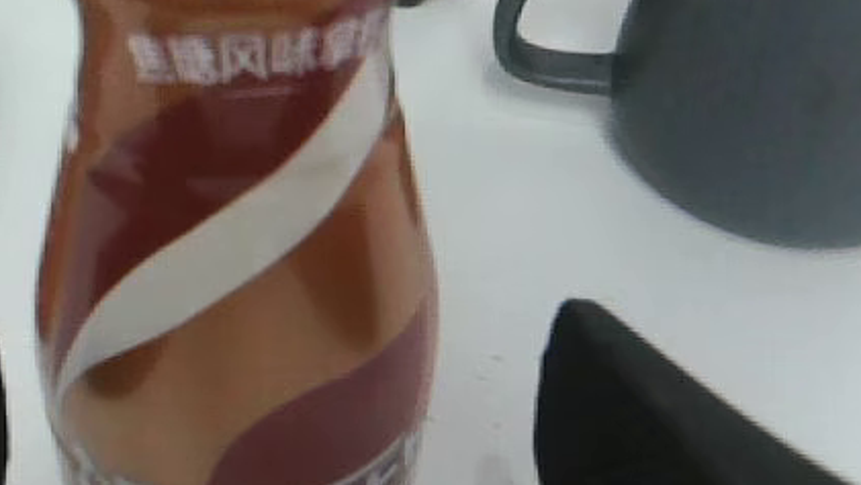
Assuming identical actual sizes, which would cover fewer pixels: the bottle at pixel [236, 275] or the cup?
The cup.
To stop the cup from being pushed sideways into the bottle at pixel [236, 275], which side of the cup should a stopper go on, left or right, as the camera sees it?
Left.
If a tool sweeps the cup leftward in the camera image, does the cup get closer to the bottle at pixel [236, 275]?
Yes.
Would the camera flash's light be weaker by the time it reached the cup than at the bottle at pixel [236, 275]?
Yes.
